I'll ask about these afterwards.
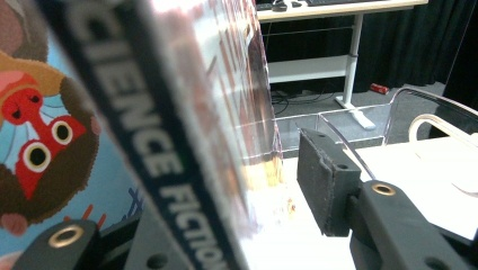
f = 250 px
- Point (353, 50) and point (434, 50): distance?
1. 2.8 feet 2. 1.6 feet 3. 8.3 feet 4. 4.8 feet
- 1.
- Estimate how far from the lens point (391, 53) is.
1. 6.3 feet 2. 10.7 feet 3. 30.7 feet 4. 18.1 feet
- 1.
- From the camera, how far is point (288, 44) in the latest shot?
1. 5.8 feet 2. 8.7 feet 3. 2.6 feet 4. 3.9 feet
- 1.
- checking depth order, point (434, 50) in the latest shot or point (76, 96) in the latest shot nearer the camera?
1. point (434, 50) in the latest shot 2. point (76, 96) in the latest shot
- 2.
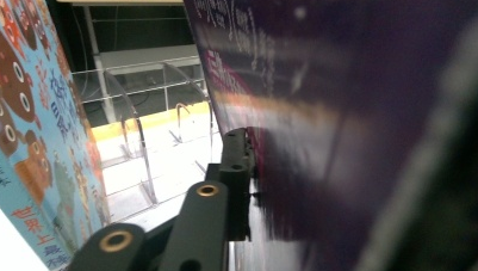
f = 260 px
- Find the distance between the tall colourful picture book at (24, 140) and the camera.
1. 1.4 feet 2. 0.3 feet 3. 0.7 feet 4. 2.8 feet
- 2.
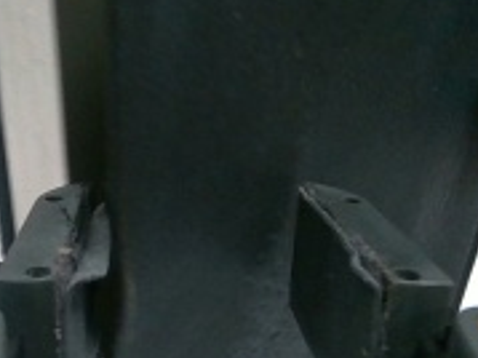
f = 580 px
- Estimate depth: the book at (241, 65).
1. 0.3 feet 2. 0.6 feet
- 1.
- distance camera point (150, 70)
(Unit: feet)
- 0.3 feet
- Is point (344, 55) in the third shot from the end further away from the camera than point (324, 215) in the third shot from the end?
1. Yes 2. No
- 1.
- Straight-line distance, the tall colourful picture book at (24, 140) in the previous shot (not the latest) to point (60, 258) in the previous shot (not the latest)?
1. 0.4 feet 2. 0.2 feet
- 2.
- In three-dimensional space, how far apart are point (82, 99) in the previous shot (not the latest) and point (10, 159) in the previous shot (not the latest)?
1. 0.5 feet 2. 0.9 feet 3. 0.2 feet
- 2.
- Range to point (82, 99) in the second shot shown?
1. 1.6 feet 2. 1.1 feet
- 2.
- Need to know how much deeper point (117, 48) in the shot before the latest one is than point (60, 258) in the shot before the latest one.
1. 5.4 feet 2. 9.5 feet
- 1.
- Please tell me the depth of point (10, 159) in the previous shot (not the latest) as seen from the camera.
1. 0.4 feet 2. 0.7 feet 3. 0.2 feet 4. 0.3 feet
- 4.
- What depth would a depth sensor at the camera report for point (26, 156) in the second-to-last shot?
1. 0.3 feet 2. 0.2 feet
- 1.
